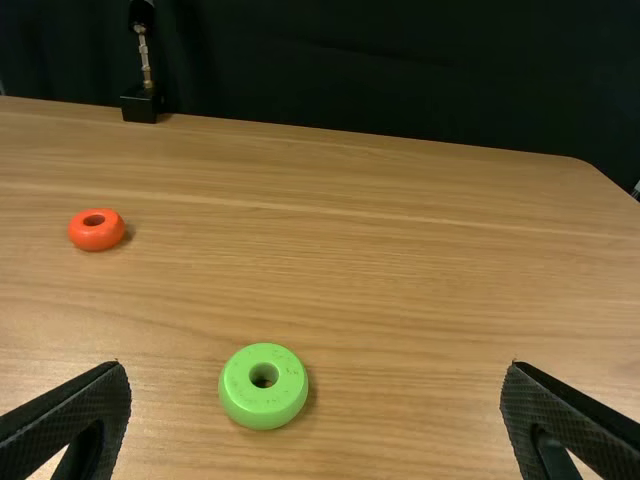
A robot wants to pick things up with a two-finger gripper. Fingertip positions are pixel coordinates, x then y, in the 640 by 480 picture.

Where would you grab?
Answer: [[201, 391], [323, 394]]

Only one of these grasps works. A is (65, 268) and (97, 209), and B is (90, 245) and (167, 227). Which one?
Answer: A

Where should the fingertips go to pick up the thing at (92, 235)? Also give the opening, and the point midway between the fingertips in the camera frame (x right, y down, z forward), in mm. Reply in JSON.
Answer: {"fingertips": [[57, 244], [138, 227]], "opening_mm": 64, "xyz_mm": [-186, -5, 336]}

